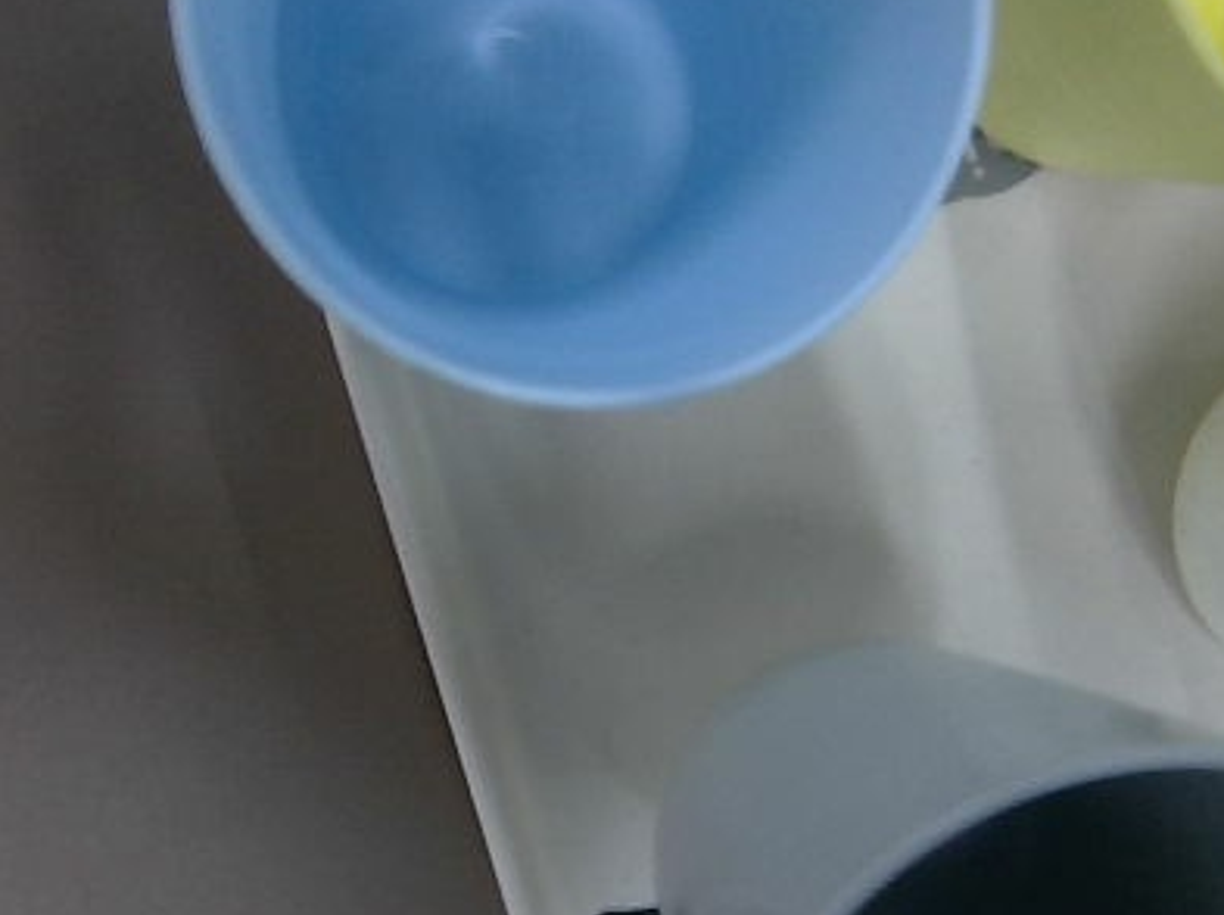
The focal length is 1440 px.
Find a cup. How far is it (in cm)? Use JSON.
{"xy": [580, 42], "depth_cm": 20.9}
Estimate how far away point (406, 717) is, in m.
0.221
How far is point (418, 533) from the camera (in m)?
0.217
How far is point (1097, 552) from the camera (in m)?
0.233
